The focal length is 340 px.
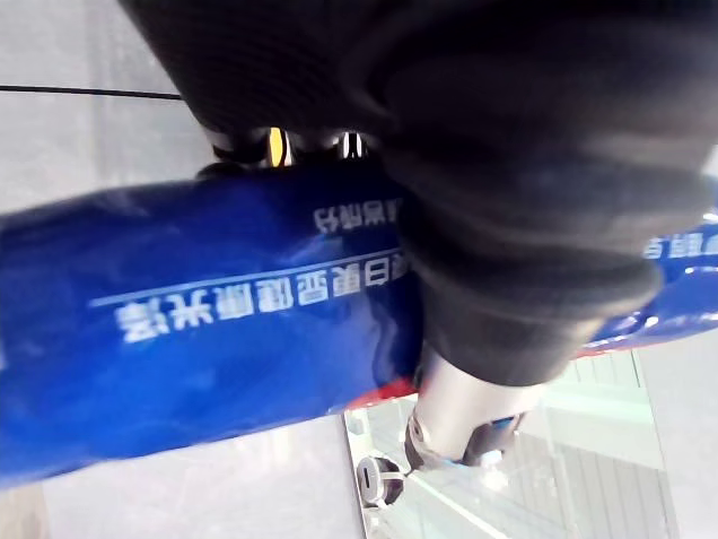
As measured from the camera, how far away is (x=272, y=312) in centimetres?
7.3

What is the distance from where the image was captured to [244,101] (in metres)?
0.070

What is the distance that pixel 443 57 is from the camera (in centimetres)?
4.9

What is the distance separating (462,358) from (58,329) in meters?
0.082

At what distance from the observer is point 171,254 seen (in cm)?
7.1

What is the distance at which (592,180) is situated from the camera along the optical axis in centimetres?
5.2

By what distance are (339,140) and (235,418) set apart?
72 mm

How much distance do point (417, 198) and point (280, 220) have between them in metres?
0.030

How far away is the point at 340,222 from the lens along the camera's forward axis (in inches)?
3.06

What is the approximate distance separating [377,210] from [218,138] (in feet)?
0.145

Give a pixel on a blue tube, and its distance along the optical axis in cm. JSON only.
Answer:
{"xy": [226, 327], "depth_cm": 7.1}

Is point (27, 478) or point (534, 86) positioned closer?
point (534, 86)

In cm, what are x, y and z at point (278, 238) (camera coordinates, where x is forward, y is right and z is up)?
(7.5, -1.7, 0.6)

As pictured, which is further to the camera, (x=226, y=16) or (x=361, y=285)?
(x=361, y=285)

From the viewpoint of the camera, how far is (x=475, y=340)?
0.068 m

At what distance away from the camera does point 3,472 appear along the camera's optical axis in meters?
0.074

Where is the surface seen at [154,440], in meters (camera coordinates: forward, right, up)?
(0.072, -0.043, -0.036)
